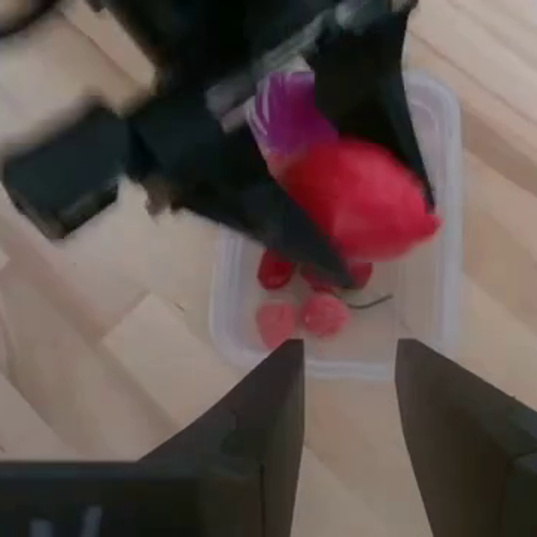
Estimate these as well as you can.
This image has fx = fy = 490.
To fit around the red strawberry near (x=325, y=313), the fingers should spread 2.5 centimeters.
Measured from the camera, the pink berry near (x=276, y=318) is 28.4 centimeters away.
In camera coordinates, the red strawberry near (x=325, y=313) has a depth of 27.2 centimeters.
